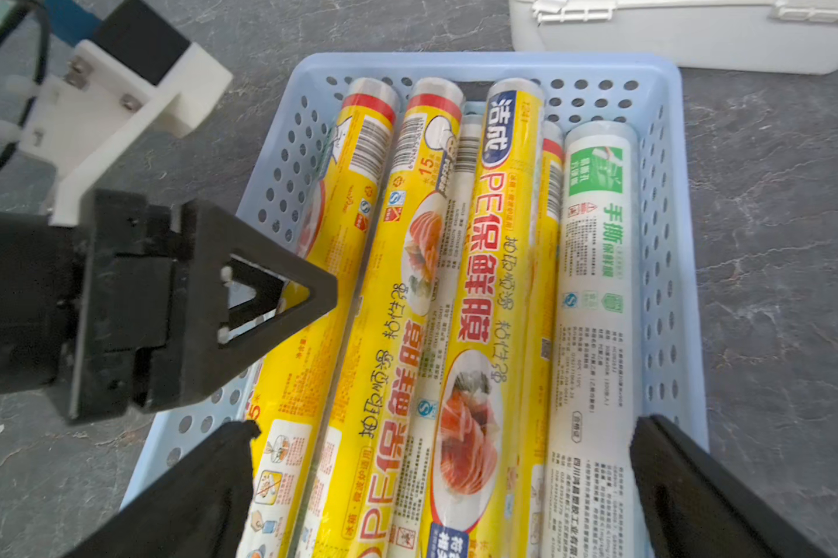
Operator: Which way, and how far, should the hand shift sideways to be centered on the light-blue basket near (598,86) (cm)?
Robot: 10.1 centimetres right
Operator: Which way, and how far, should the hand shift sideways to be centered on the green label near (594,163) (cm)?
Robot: 9.9 centimetres right
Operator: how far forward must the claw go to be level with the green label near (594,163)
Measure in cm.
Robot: approximately 18.4 centimetres
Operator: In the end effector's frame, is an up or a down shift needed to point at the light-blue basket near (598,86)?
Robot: up
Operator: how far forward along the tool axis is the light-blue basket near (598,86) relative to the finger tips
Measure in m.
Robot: approximately 0.205 metres
